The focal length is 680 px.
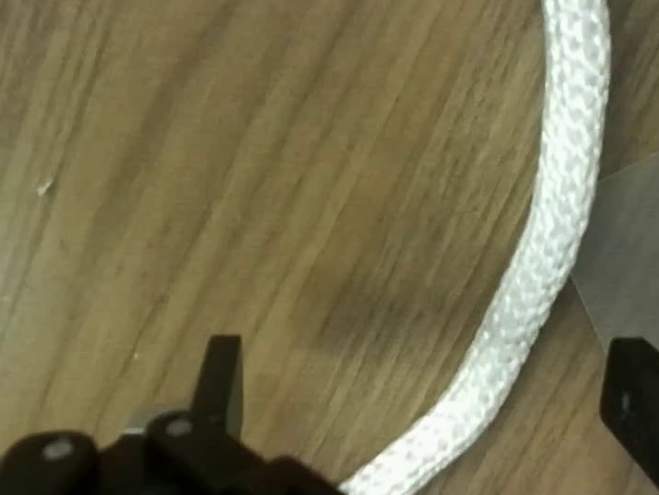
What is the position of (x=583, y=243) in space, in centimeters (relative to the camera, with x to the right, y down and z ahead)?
(6.5, -0.1, 17.7)

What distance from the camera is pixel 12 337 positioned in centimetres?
17.8

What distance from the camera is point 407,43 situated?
16.4 centimetres

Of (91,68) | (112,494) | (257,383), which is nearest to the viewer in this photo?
(112,494)

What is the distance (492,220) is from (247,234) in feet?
0.205

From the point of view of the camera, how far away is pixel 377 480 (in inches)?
7.29

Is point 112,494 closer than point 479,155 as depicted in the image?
Yes

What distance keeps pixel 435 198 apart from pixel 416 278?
2.1 cm

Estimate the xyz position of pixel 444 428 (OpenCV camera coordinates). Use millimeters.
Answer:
(30, 48, 179)

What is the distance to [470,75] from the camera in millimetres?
166

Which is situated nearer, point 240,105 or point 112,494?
point 112,494

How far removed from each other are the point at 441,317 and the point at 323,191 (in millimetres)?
46

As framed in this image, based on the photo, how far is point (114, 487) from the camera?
0.107 meters

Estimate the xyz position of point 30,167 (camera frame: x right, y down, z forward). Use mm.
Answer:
(-75, -20, 168)

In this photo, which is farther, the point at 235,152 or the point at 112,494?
the point at 235,152

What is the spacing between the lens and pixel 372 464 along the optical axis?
0.187 m

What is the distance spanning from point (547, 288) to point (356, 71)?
0.232 feet

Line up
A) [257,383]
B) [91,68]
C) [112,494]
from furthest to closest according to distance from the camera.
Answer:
1. [257,383]
2. [91,68]
3. [112,494]

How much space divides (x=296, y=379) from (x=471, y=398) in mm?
46

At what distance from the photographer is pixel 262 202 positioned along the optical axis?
0.563 feet

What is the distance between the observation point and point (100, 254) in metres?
0.174

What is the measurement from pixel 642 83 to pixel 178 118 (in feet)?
0.370

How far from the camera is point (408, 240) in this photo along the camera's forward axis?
0.175 meters
